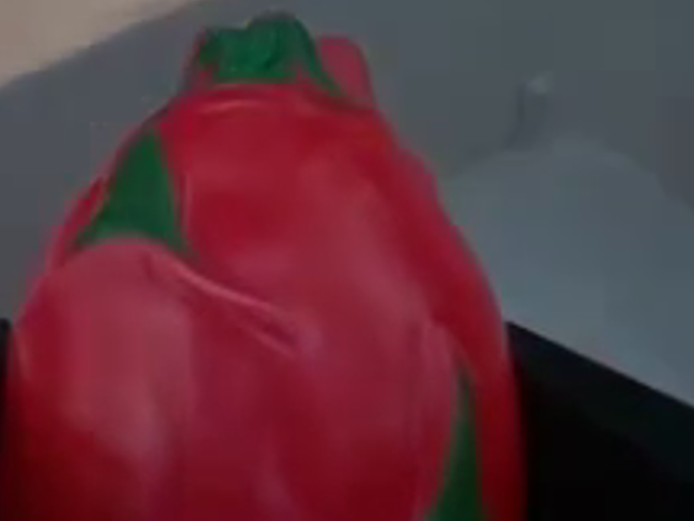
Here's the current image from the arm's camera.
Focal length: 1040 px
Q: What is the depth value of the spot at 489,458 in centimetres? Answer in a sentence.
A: Relative to the camera, the spot at 489,458 sits at a depth of 8.7 cm.
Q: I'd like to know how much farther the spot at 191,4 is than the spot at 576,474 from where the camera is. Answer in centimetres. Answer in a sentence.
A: The additional distance from the camera to the spot at 191,4, beyond the spot at 576,474, is 7.1 cm.
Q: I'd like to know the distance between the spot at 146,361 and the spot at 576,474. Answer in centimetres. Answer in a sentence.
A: The distance from the spot at 146,361 to the spot at 576,474 is 3.6 cm.
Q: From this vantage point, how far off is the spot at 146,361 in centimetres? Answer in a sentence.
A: In camera coordinates, the spot at 146,361 has a depth of 8.0 cm.
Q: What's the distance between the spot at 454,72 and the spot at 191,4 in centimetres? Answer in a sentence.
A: The distance from the spot at 454,72 to the spot at 191,4 is 6.7 cm.
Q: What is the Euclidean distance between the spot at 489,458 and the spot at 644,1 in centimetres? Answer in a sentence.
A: Taking depth into account, the spot at 489,458 and the spot at 644,1 are 14.8 cm apart.
